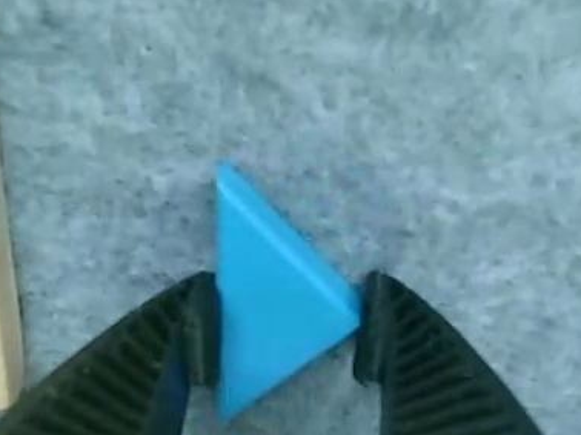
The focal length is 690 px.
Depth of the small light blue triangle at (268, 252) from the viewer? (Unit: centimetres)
10.6cm.
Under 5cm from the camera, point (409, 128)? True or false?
False.
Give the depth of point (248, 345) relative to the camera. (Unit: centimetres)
11.3cm.
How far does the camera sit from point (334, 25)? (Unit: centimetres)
10.0cm.
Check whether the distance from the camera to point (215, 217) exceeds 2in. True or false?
True.
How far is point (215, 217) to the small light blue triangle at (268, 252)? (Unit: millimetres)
13mm.
